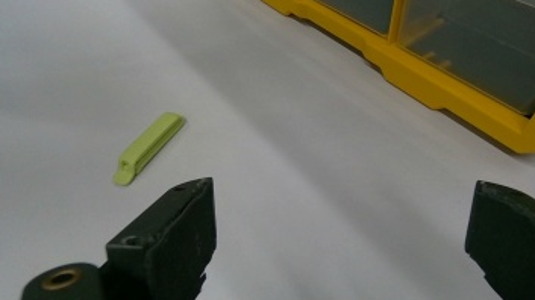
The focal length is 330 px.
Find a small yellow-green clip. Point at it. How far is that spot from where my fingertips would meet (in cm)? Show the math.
Where the fingertips would meet: pixel (334, 190), depth ~ 11.2 cm
Small yellow-green clip: pixel (138, 153), depth ~ 22.4 cm
Forward = object depth - fingertip depth = 22.4 - 11.2 = 11.2 cm
Right of the fingertips ~ -12.5 cm
Down from the fingertips ~ -1.8 cm
Distance = sqrt(forward**2 + right**2 + down**2) = sqrt(11.2**2 + (-12.5)**2 + (-1.8)**2) = 16.9 cm
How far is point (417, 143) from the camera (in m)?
0.235
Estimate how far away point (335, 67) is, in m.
0.293
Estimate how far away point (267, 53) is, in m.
0.311
